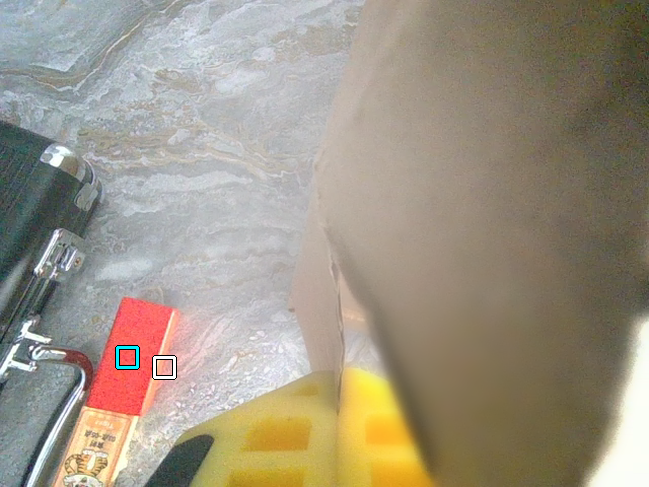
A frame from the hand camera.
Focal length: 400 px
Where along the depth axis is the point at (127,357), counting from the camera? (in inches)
Around 8.5 in.
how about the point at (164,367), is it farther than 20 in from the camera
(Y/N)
N.
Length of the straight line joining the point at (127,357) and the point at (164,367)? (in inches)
Around 1.4 in.
